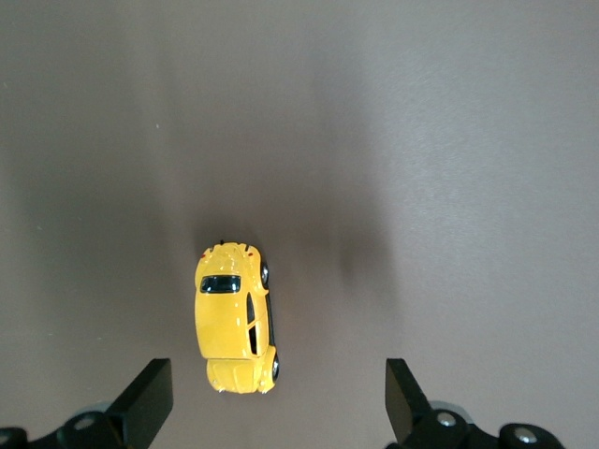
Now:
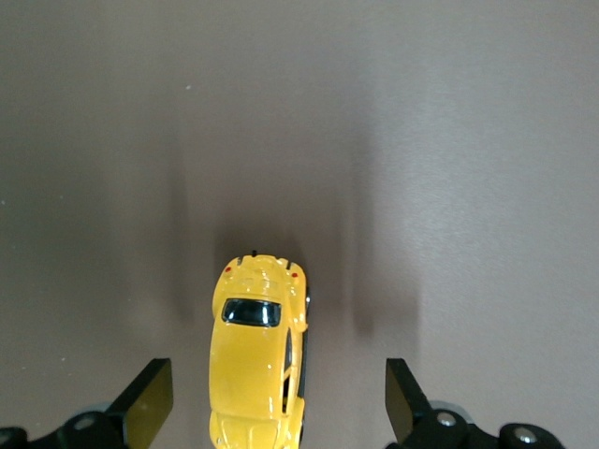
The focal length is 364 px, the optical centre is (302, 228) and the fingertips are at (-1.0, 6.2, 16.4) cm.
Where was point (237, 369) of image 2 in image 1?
[215, 325]
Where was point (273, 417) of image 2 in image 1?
[246, 357]
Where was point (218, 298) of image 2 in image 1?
[198, 277]
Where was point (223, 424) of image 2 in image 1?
[214, 367]
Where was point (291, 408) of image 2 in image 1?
[262, 351]
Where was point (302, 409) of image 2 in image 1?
[274, 353]
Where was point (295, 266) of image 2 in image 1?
[251, 247]
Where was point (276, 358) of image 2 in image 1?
[241, 315]
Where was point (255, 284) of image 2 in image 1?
[223, 264]
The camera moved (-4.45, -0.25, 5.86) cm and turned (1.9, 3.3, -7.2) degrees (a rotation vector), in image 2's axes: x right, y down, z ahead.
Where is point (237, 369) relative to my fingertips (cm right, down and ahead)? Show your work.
Match in image 1: (215, 325)
Lens distortion: small
Without the rotation = (215, 325) rotated by (-1.9, -3.3, 7.2) degrees = (179, 326)
Shift in x = 179 - 237 = -58 px
Pixels from centre = 179 - 302 = -123 px
Depth = (focal length · move right - pixels from centre · move ahead) / shift = (364 · (-4.45) - (-123) · 5.86) / (-58) = (-1619.8 - (-720.78)) / (-58) = -899.02 / (-58) = 15.5 cm
Right of the camera = (x - centre x) · depth / focal length = (237 - 302) · 15.5 / 364 = -2.8 cm
Down from the camera = (y - centre y) · depth / focal length = (369 - 228) · 15.5 / 364 = 6.0 cm
Offset = (right, down, depth) - fingertips = (-2.8, 6.0, 15.5) - (-1.0, 6.2, 16.4) = (-1.8, -0.2, -0.9) cm
Between the fingers? yes
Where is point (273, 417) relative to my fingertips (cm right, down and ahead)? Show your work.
Match in image 1: (246, 357)
Lens distortion: small
Without the rotation = (246, 357) rotated by (-1.9, -3.3, 7.2) degrees = (207, 363)
Shift in x = 207 - 273 = -66 px
Pixels from centre = 207 - 302 = -95 px
Depth = (focal length · move right - pixels from centre · move ahead) / shift = (364 · (-4.45) - (-95) · 5.86) / (-66) = (-1619.8 - (-556.7)) / (-66) = -1063.1 / (-66) = 16.1 cm
Right of the camera = (x - centre x) · depth / focal length = (273 - 302) · 16.1 / 364 = -1.3 cm
Down from the camera = (y - centre y) · depth / focal length = (417 - 228) · 16.1 / 364 = 8.4 cm
Offset = (right, down, depth) - fingertips = (-1.3, 8.4, 16.1) - (-1.0, 6.2, 16.4) = (-0.3, 2.2, -0.3) cm
Between the fingers? no
